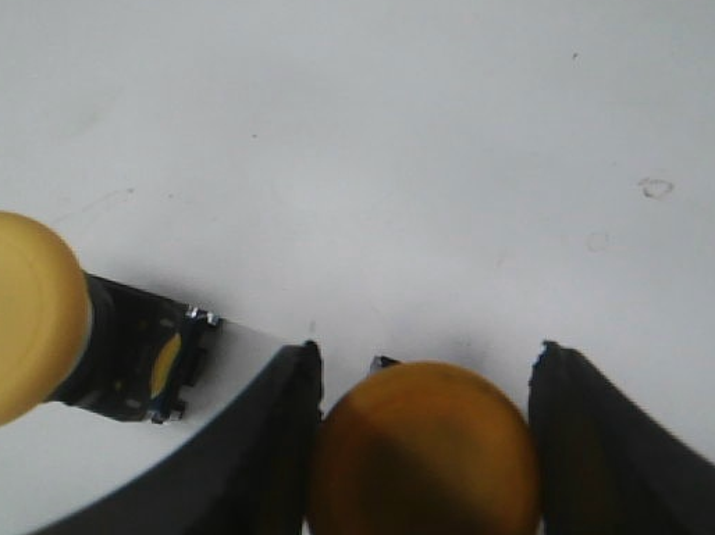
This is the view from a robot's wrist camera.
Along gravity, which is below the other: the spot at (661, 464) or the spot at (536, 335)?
the spot at (536, 335)
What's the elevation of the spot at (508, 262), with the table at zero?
0.0 cm
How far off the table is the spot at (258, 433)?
9.5 cm
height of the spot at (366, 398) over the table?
7.0 cm
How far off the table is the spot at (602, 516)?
9.0 cm
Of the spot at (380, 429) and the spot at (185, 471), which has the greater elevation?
the spot at (185, 471)
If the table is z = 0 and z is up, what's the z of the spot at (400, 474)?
7.2 cm
